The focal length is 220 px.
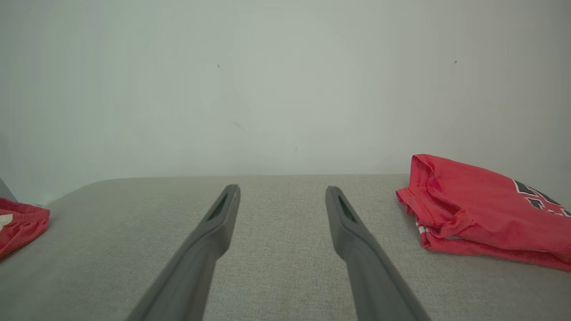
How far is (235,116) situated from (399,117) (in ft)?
1.412

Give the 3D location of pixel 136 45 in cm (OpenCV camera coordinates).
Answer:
(-40.4, -31.5, 58.4)

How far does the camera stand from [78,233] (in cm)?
34.8

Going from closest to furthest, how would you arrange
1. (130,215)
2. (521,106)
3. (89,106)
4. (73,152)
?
(130,215) < (521,106) < (89,106) < (73,152)

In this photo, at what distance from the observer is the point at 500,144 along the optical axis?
1.726 ft

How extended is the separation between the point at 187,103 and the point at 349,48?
456 millimetres

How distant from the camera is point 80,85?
66.6 centimetres

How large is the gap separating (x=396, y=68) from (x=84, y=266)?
671 millimetres

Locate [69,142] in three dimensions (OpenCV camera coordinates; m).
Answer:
(-0.786, -0.066, 0.771)

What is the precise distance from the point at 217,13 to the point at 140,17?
0.219 metres

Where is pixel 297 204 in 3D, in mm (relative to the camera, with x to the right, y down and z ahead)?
(21, 73, 359)

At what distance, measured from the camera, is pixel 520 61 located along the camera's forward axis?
446mm

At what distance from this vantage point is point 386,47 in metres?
0.486

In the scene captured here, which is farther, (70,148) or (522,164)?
(70,148)

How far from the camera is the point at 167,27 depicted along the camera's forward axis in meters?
0.552

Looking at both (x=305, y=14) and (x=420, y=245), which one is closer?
(x=420, y=245)

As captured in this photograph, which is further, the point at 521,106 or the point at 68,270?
the point at 521,106

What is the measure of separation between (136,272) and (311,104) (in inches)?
19.10

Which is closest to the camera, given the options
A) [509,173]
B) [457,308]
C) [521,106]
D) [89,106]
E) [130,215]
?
[457,308]

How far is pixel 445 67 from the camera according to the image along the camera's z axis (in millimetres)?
480

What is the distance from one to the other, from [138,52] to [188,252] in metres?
0.717

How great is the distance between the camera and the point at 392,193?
36.7cm

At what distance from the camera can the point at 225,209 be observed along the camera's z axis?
3.55 inches
